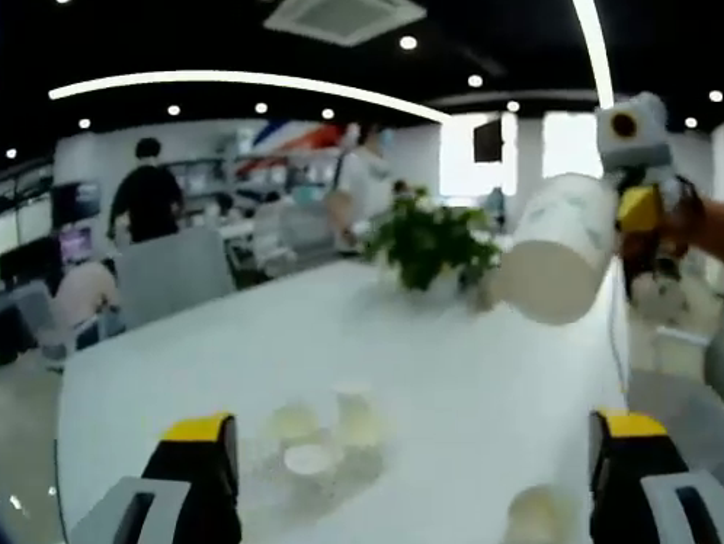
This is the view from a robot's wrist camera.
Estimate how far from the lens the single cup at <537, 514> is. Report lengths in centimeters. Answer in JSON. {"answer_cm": 18.4}
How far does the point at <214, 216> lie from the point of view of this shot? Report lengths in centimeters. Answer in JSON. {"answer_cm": 454.6}
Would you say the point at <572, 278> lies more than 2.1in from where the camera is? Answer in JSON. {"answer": true}
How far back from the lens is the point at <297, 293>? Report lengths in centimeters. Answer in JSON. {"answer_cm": 106.9}
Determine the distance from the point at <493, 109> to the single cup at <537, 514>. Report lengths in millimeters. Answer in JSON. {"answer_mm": 6148}
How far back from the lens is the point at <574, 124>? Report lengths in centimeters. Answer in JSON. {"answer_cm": 386.5}
